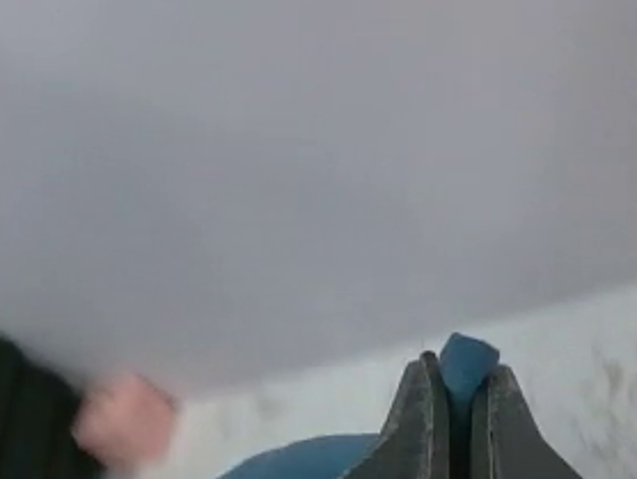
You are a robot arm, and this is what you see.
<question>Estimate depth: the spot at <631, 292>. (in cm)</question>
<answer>70.6</answer>
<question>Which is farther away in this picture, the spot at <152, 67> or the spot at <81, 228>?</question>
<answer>spot at <81, 228></answer>
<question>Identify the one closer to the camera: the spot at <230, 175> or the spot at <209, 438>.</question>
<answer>spot at <230, 175></answer>
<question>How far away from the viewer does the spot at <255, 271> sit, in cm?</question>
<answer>75.8</answer>
